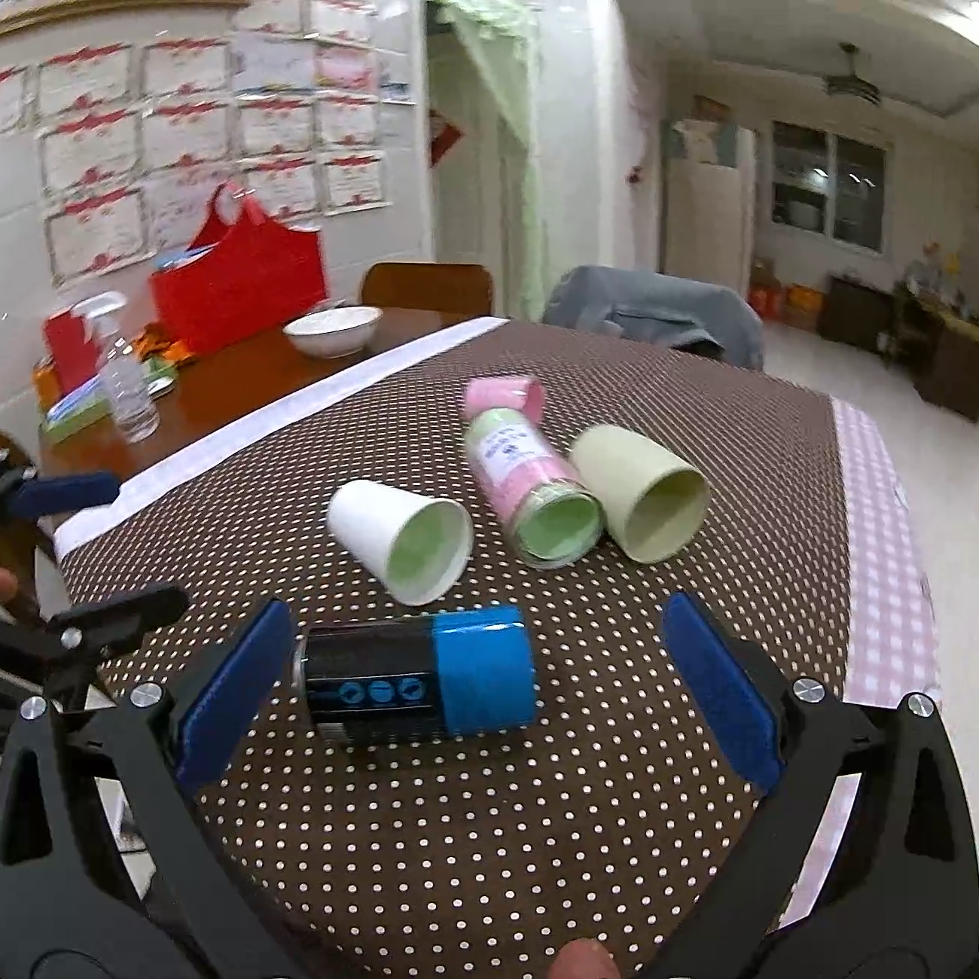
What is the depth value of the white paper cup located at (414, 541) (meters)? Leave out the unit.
0.304
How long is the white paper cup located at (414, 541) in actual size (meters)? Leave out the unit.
0.097
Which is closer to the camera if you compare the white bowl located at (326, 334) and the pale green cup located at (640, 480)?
pale green cup
